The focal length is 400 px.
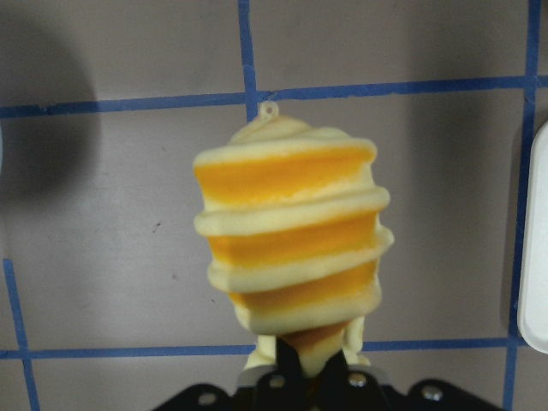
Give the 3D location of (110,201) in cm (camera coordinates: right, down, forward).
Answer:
(-15.4, -0.4, 37.0)

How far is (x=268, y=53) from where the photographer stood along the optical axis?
1.114ft

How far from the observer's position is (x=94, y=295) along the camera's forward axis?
0.390 m

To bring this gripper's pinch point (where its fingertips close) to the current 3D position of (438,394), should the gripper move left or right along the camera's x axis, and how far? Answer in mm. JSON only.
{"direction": "right", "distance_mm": 30}

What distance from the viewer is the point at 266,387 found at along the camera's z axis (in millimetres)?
111

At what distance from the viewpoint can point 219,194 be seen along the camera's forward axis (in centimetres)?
12.2

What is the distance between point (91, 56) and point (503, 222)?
39.4 cm

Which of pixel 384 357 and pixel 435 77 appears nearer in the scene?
pixel 435 77

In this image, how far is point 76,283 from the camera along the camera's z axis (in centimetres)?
38.8

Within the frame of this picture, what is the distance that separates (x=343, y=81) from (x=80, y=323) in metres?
0.342

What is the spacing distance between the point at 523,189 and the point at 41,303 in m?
0.468

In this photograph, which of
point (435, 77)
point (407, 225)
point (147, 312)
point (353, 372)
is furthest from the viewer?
point (147, 312)

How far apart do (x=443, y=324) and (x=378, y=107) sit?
0.705 feet

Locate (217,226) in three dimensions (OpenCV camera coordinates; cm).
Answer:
(-1.8, 0.6, 12.1)

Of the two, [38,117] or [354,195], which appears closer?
[354,195]

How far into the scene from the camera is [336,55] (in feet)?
1.108

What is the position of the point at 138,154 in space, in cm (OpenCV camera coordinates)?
(-12.4, -4.6, 36.1)

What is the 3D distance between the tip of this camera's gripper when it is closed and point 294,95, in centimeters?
24.1

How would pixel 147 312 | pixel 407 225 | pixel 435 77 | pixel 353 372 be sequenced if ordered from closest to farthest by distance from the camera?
pixel 353 372
pixel 435 77
pixel 407 225
pixel 147 312

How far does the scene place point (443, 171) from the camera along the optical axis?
354mm

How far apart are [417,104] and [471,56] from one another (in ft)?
0.190

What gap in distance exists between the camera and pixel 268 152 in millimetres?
117

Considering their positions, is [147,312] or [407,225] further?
[147,312]

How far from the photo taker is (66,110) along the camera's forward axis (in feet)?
1.165

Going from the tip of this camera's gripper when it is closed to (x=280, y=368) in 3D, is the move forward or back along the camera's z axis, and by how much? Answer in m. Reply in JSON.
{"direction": "back", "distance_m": 0.036}

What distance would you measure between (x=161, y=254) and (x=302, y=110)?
188 mm

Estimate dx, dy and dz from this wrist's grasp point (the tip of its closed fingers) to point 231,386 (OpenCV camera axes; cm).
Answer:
(-5.7, 12.6, 24.4)
